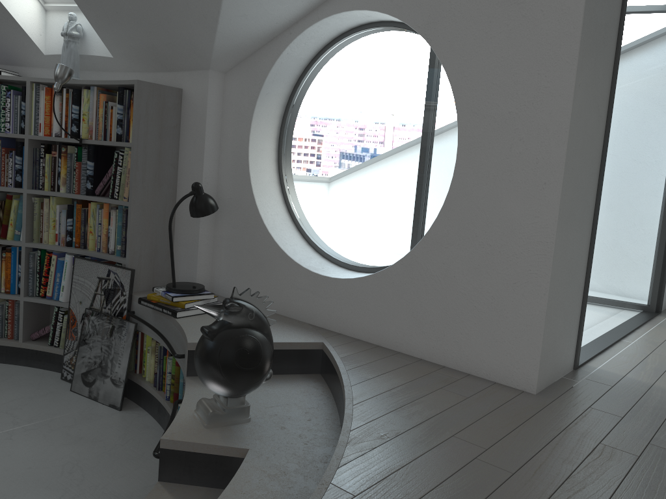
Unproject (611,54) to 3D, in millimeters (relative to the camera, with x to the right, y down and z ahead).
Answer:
(1311, -837, 2719)

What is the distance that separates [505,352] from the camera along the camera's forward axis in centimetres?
261

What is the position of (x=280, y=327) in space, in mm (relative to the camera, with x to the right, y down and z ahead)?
(-295, 536, 3250)

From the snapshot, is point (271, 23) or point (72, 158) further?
point (72, 158)

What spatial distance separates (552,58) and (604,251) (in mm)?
24697

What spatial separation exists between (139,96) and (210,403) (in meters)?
2.11

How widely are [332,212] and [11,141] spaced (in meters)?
19.6

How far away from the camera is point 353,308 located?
3161mm

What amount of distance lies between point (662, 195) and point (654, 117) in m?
3.23

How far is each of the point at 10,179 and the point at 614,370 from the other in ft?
13.3

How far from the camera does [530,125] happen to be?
251cm

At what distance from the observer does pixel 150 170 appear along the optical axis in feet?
12.3

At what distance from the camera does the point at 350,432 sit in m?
2.01

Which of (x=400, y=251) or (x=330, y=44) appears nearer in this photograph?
(x=330, y=44)

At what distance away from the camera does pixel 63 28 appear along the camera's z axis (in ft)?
13.1

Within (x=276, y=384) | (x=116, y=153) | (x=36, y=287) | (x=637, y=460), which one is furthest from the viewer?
(x=36, y=287)

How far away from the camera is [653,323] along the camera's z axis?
419cm

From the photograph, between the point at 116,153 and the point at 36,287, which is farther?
the point at 36,287

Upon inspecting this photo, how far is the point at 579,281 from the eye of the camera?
111 inches

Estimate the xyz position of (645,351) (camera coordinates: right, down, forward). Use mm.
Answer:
(1846, 703, 3405)

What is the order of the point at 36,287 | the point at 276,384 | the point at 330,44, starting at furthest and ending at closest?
the point at 36,287
the point at 330,44
the point at 276,384

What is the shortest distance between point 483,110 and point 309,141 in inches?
1218

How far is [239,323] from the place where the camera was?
92.0 inches
